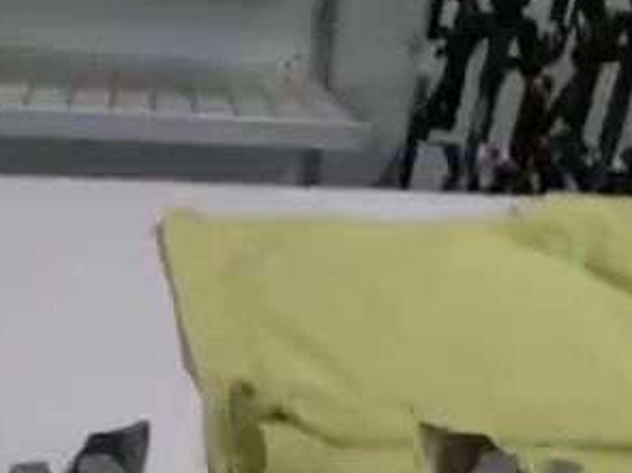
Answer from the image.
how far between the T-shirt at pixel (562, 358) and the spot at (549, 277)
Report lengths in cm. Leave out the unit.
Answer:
9.6
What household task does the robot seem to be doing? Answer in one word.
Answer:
Folding
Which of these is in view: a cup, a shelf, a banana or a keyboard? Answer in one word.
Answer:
Shelf
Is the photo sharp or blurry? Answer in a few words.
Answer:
Somewhat blurry
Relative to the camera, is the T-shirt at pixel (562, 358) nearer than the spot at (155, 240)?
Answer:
yes
